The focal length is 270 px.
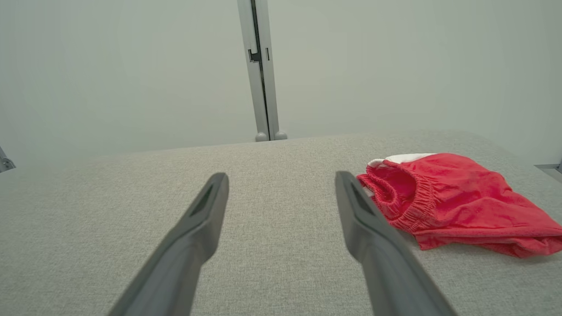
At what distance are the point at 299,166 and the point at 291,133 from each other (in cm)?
47.7

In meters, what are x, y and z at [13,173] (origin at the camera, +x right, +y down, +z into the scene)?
(-0.561, 0.032, 0.529)

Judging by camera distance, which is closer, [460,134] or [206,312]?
[206,312]

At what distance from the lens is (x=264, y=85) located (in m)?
0.84

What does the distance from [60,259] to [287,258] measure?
0.875 ft

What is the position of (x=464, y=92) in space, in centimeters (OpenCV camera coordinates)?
(55.1, -19.6, 82.0)

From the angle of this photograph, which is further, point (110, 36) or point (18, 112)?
point (18, 112)

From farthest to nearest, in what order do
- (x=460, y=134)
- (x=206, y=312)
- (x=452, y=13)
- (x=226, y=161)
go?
(x=452, y=13) > (x=460, y=134) > (x=226, y=161) > (x=206, y=312)

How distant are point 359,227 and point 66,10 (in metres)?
1.00

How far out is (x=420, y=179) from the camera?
280 millimetres

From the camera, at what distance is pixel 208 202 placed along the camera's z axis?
3.53 inches

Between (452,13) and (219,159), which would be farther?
(452,13)

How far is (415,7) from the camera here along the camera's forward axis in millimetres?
716

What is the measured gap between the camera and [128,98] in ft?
2.77

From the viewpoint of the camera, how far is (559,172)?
2.979 feet

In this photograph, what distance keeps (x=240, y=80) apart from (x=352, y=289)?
705mm

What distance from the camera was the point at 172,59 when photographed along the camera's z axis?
79.2 centimetres

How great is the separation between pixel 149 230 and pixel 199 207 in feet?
0.94

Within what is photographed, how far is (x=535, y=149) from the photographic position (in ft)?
2.95

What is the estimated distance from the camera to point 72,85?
2.694ft

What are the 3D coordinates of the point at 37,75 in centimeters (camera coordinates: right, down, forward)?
(-76.9, -26.2, 80.2)

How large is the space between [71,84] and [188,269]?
3.353ft

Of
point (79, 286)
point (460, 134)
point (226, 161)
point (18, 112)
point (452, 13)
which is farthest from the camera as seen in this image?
point (18, 112)
